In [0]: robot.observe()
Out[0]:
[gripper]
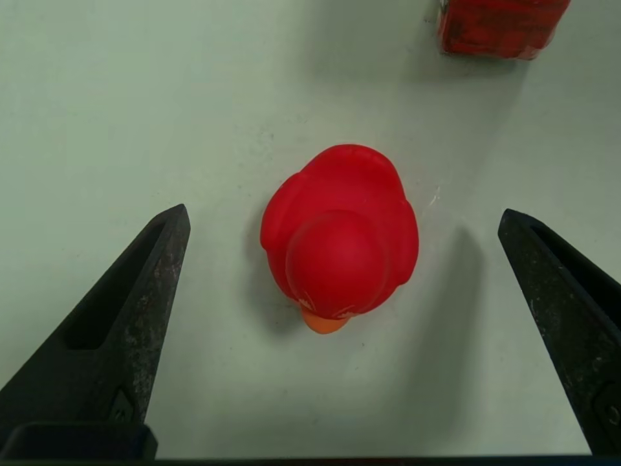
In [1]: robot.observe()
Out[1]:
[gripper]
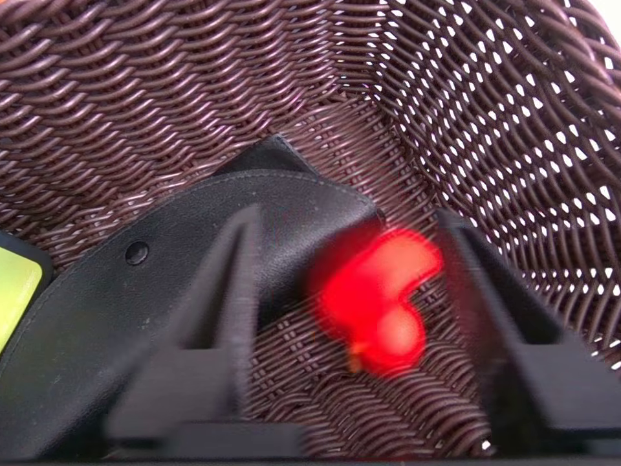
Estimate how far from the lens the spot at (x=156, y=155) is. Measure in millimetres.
200 mm.
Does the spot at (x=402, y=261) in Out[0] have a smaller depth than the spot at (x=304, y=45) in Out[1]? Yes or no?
Yes.
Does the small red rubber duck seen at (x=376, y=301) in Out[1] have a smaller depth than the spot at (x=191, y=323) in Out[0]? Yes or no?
No.
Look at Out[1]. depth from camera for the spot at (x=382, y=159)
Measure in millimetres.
218 mm.
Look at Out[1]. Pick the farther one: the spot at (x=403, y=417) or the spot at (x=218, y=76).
The spot at (x=218, y=76).
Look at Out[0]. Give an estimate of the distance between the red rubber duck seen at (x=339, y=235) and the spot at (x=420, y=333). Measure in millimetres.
55 mm.
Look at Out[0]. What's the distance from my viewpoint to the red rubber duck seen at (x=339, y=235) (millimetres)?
99 mm.
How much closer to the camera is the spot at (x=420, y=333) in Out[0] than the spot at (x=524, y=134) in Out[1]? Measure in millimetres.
21 mm.
